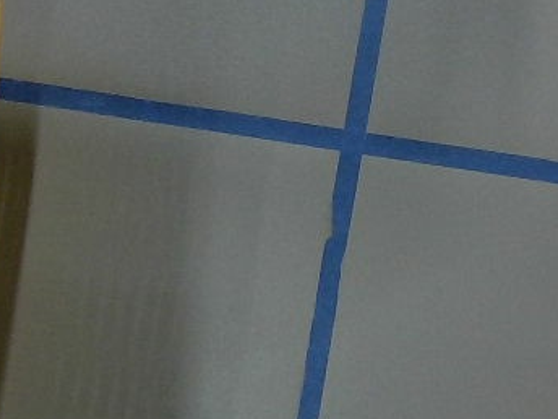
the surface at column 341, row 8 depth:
34 centimetres
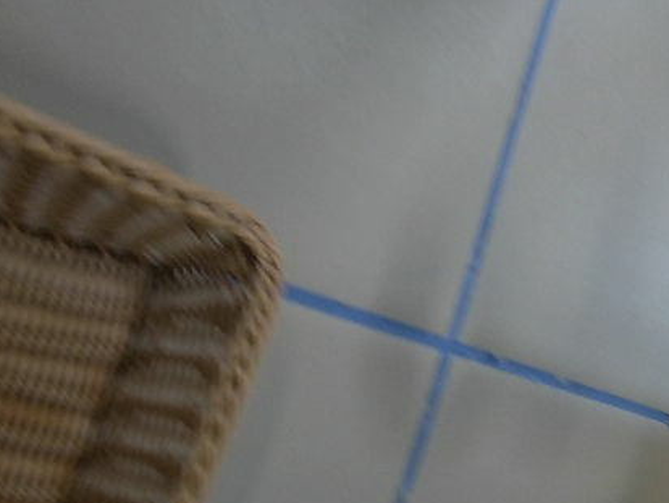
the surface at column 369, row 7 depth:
45 centimetres
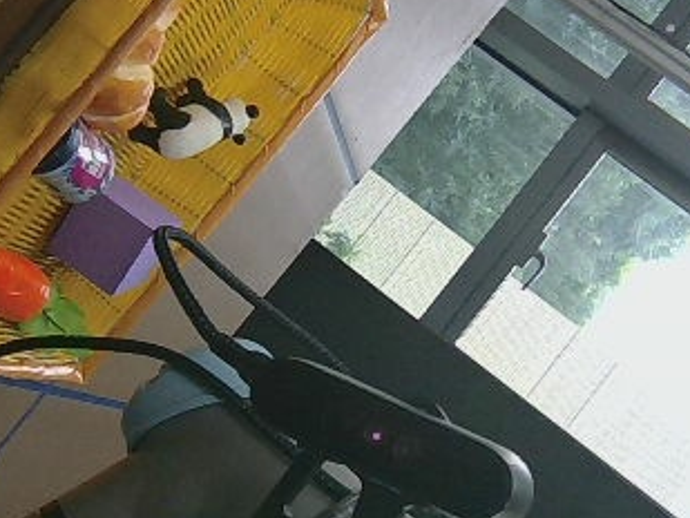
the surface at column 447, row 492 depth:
32 centimetres
